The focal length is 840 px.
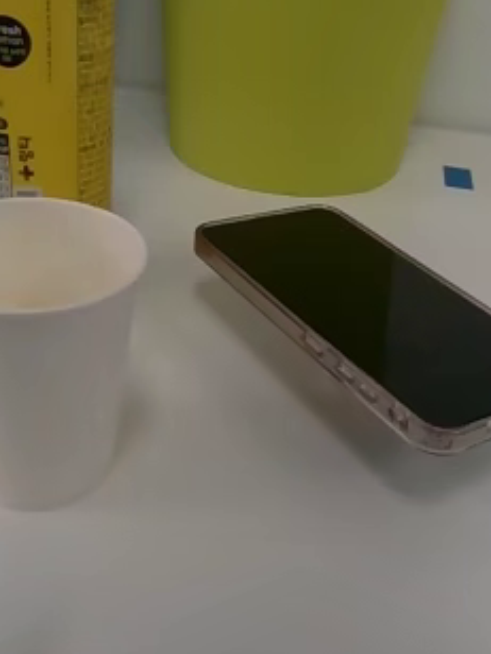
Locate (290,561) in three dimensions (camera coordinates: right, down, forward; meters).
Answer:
(0.014, 0.074, 0.265)

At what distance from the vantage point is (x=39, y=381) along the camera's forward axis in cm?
23.8

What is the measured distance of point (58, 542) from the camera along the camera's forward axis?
264 millimetres

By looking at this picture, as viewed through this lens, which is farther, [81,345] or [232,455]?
[232,455]

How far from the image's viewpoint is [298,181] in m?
0.50

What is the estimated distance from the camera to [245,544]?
270 mm

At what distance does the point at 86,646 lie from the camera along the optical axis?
9.21 inches

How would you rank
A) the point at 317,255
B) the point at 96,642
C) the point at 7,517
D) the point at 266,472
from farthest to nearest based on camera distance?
the point at 317,255
the point at 266,472
the point at 7,517
the point at 96,642

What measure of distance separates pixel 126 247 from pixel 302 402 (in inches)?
4.28

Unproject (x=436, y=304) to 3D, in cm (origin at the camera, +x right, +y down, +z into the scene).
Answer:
(7.7, -0.9, 33.3)

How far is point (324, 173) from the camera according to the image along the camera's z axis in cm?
50.2

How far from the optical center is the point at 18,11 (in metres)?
0.31

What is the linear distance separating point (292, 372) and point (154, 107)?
342 mm

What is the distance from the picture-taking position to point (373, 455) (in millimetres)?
312

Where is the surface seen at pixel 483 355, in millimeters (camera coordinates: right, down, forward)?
(87, 10, 304)

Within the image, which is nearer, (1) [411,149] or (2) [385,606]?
(2) [385,606]

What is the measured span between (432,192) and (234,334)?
224 mm

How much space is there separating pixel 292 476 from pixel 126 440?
0.06 metres

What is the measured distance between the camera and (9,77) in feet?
1.05

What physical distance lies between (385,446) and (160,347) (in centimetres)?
10.5

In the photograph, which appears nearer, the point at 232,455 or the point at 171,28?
the point at 232,455

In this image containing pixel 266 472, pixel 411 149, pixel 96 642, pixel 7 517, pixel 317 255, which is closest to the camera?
pixel 96 642

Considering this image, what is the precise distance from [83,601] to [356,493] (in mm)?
100
